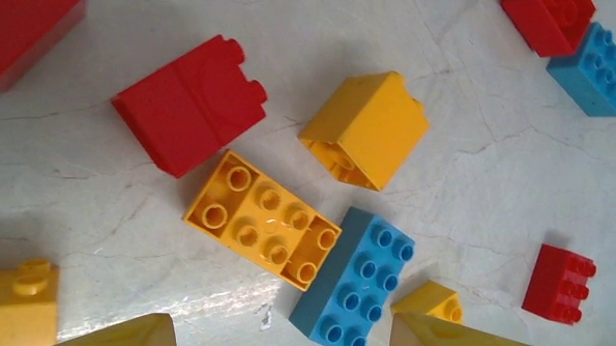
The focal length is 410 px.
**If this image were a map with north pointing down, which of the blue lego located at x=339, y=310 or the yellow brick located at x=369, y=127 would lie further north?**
The blue lego

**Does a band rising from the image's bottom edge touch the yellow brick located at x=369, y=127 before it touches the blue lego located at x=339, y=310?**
No

